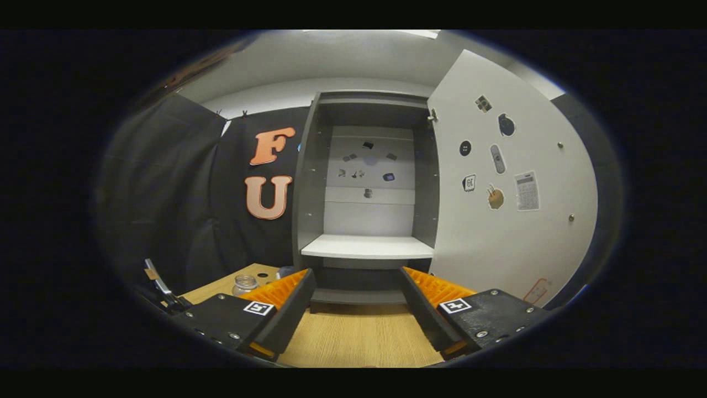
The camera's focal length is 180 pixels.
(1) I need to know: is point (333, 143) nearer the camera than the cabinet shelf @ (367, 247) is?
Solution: no
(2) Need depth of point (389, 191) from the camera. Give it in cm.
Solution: approx. 74.0 cm
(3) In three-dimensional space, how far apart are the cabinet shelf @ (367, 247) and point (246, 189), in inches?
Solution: approx. 31.0 in
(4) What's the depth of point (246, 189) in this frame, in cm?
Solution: approx. 87.3 cm
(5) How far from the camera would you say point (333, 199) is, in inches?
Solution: approx. 29.2 in
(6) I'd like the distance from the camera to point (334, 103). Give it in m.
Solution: approx. 0.536 m
